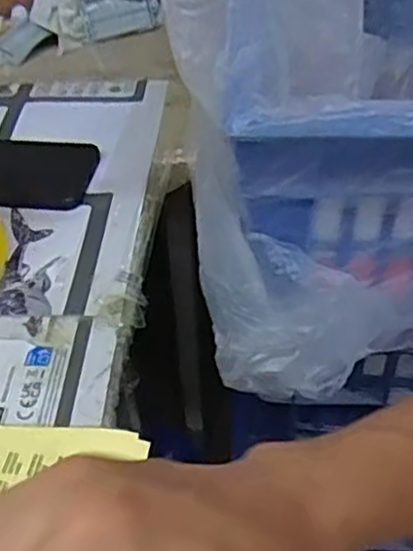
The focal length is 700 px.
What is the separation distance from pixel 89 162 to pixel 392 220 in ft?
0.814

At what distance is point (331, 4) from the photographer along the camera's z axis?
0.696m

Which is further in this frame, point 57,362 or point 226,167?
point 226,167

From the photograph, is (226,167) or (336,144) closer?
(336,144)

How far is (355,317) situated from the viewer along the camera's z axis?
467 millimetres

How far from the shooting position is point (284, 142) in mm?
448

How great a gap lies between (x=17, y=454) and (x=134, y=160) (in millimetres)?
274

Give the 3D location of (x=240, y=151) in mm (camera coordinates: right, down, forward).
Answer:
(20, -73, 453)

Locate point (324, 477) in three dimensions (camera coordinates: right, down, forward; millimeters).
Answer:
(43, 73, 243)

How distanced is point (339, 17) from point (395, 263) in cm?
27.8

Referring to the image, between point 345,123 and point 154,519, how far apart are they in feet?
1.012

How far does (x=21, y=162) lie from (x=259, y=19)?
218mm

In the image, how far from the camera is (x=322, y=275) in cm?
51.1

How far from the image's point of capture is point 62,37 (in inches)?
29.66

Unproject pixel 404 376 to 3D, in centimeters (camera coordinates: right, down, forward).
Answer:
(18.4, 9.6, 65.4)

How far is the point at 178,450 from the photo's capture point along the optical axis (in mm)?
879

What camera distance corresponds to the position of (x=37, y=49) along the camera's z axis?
742 mm

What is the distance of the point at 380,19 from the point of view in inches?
45.48

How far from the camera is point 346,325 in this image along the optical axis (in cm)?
45.6

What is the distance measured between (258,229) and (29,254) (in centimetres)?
16.9
